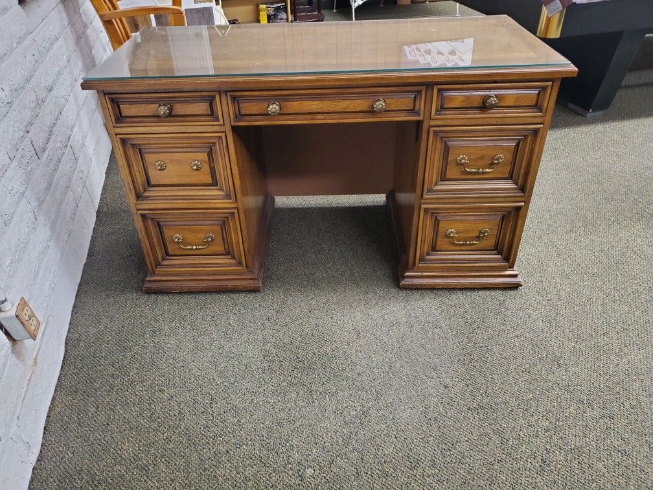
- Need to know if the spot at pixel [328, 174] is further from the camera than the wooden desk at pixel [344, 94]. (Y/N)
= Y.
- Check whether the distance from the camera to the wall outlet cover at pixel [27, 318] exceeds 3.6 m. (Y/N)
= N.
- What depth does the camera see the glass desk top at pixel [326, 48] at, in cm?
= 176.6
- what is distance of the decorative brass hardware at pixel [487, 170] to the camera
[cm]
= 178.4
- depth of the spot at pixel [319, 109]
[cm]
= 168.1
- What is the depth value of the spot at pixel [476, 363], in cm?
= 173.9
